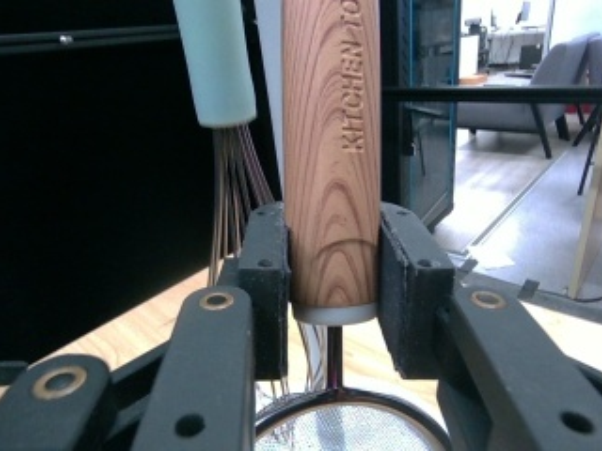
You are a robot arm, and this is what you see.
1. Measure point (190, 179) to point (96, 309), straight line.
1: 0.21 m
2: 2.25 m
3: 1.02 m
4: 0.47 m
4: 0.47 m
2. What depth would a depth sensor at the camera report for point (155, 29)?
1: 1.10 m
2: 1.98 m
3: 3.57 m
1: 1.10 m
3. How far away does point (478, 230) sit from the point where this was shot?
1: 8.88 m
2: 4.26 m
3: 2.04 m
3: 2.04 m
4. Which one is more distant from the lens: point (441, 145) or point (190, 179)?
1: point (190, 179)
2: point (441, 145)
2: point (441, 145)
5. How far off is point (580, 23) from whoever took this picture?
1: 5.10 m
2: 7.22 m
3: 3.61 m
3: 3.61 m
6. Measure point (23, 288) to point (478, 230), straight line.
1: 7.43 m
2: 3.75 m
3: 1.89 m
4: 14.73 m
3: 1.89 m
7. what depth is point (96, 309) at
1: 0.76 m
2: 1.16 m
2: 1.16 m
